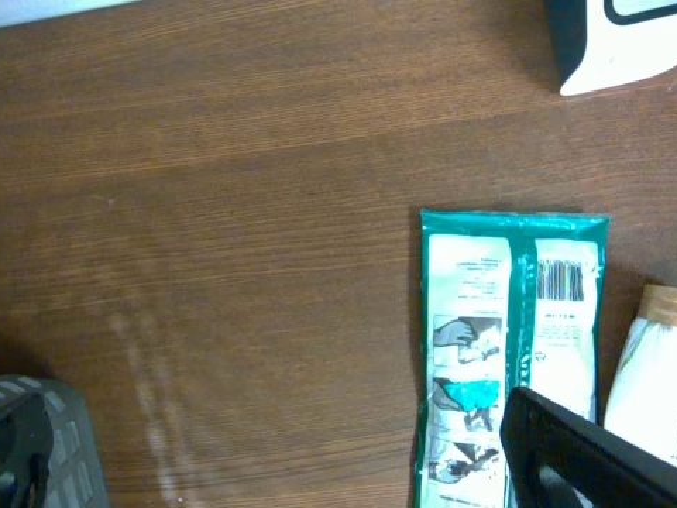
If one sentence says the green packet at [514, 265] is not left of centre and another says the green packet at [514, 265] is not right of centre, which sentence is correct, the first or the second?
The first
Which way does the barcode travel if it's shoved inward, toward the photo's middle, left or right?
Left
Is it false that the barcode sits right of the photo's centre?
No
